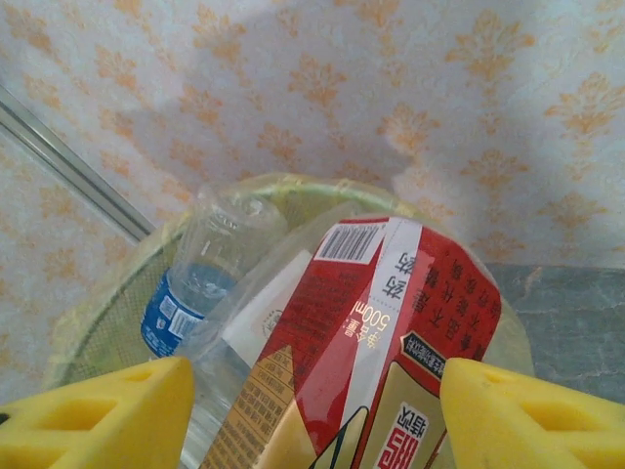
[request] How far away does pixel (324,198) sit from the point where this was shot? Answer in a sentence.
[reply] The picture puts pixel (324,198) at a depth of 26.2 cm.
[request] The red-labelled bottle at (381,323) or pixel (593,350): which one is nearer the camera? Answer in a sentence.
[reply] Between the red-labelled bottle at (381,323) and pixel (593,350), the one closer to the camera is the red-labelled bottle at (381,323).
[request] What's the camera's distance to pixel (169,362)? Answer in a sentence.
[reply] The distance from the camera to pixel (169,362) is 8.4 cm.
[request] What's the camera depth reading for pixel (450,398)? Answer in a sentence.
[reply] Looking through the camera, pixel (450,398) is about 8.8 cm away.
[request] Tell me if pixel (389,432) is nearer to the camera than 30 cm.
[reply] yes
[request] How much deeper does pixel (457,337) sit in the image than pixel (93,418)? Answer in a sentence.
[reply] Measured from the camera, pixel (457,337) sits behind pixel (93,418) by 5.3 cm.
